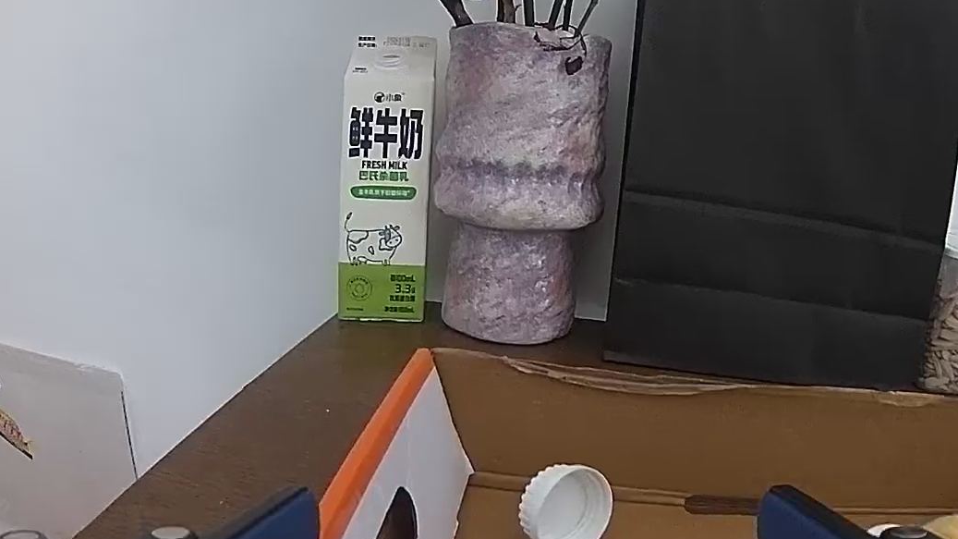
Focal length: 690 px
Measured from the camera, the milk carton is 51.1 centimetres away.
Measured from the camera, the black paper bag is 46.1 centimetres away.
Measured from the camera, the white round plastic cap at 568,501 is 29.0 centimetres away.
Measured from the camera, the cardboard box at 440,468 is 29.7 centimetres away.
